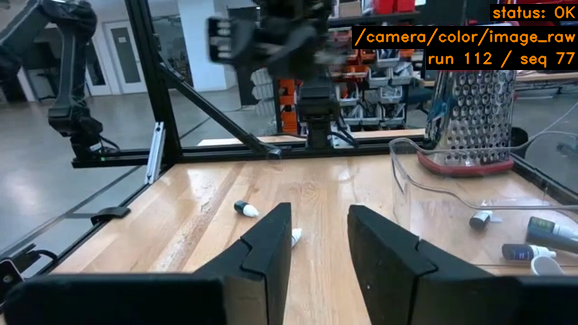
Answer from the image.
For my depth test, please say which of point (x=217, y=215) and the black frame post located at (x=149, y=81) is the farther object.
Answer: black frame post located at (x=149, y=81)
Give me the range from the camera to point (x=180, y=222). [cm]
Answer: 48.0
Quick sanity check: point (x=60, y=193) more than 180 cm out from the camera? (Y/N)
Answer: Y
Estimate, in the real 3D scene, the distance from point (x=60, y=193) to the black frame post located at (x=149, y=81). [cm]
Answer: 278.6
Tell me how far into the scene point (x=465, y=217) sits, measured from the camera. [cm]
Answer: 33.2
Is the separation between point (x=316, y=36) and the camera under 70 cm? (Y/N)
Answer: Y
